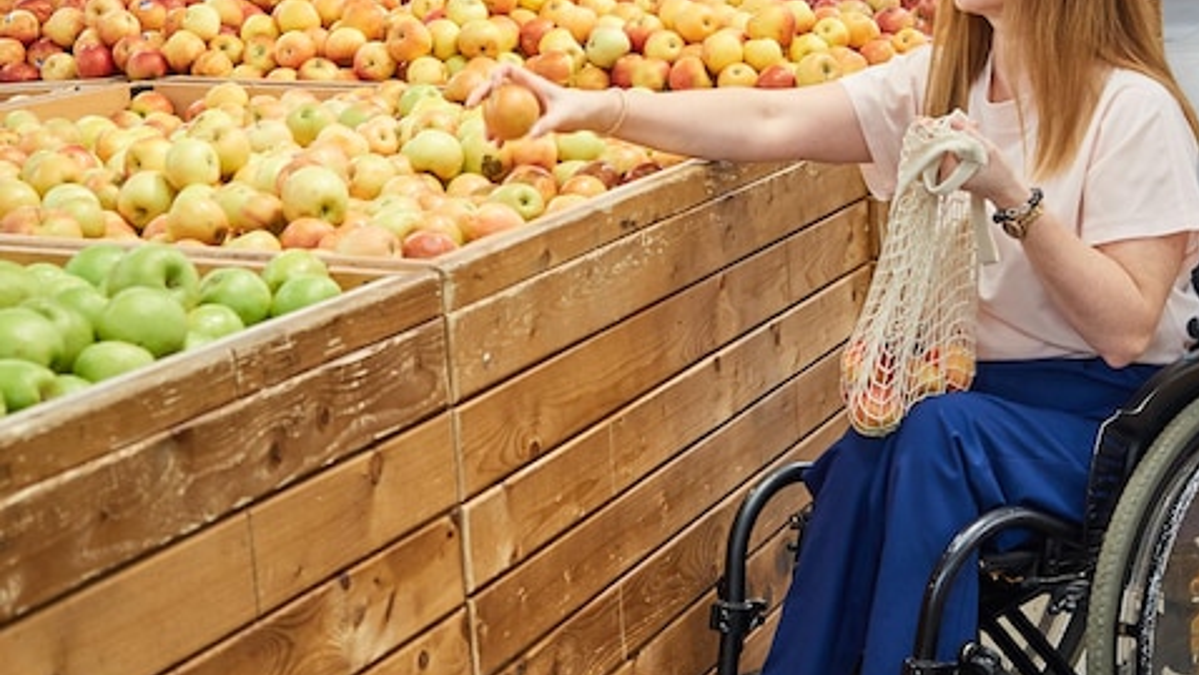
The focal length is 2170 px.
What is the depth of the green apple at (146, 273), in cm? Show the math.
Edges: (107, 276), (199, 284)
True span ~ 10.4 cm
Span in pixels = sqrt((199 - 107)**2 + (284 - 276)**2) = 92 px
Distance = focal length * true span / span in pixels = 2170 * 10.4 / 92 = 245.3 cm
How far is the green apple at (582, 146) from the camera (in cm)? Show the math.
Edges: (557, 150), (606, 143)
True span ~ 7.4 cm
Span in pixels = sqrt((606 - 557)**2 + (150 - 143)**2) = 49 px
Distance = focal length * true span / span in pixels = 2170 * 7.4 / 49 = 327.7 cm
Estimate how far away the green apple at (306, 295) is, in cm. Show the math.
Edges: (270, 311), (340, 285)
True span ~ 8.2 cm
Span in pixels = sqrt((340 - 270)**2 + (311 - 285)**2) = 75 px
Distance = focal length * true span / span in pixels = 2170 * 8.2 / 75 = 237.3 cm
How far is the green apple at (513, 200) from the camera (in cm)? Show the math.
Edges: (496, 188), (543, 212)
True span ~ 7.2 cm
Span in pixels = sqrt((543 - 496)**2 + (212 - 188)**2) = 53 px
Distance = focal length * true span / span in pixels = 2170 * 7.2 / 53 = 294.8 cm
